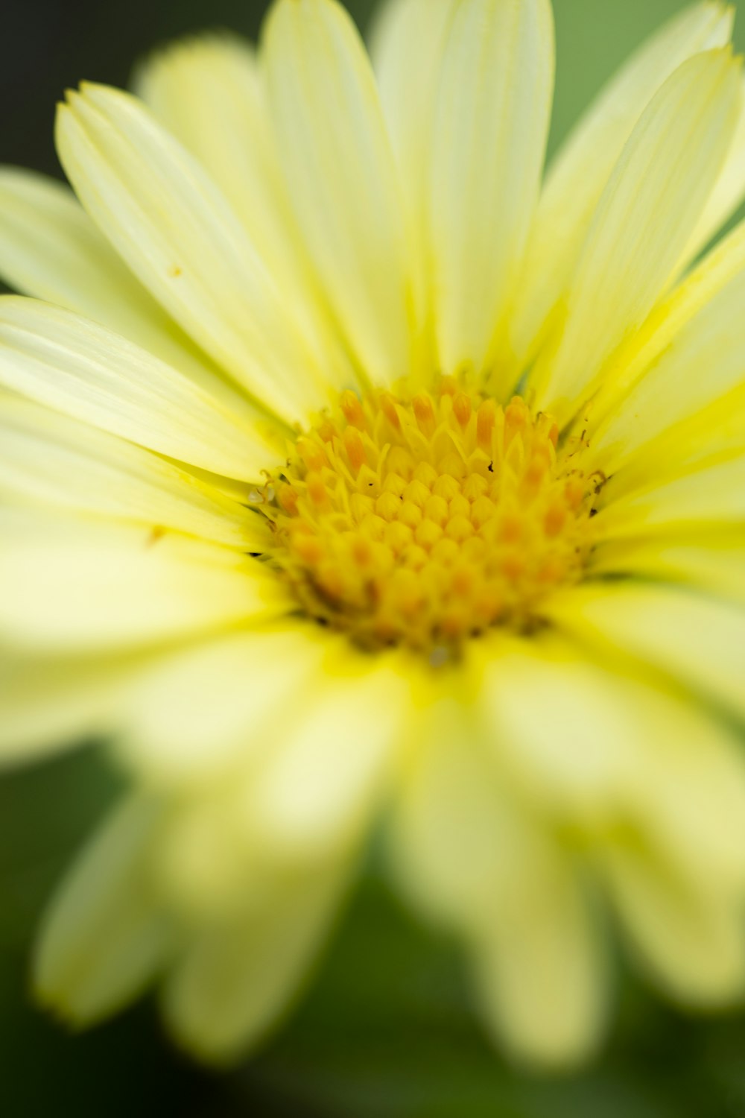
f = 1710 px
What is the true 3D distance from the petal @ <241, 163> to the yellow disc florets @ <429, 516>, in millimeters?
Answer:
22 millimeters
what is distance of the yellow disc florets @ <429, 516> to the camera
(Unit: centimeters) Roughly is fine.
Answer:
8 centimeters
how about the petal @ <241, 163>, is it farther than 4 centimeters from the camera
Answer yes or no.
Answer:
yes
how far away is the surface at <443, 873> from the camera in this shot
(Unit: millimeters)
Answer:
56 millimeters
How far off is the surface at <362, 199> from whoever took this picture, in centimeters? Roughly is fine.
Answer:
8 centimeters
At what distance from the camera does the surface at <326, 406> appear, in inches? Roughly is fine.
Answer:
4 inches
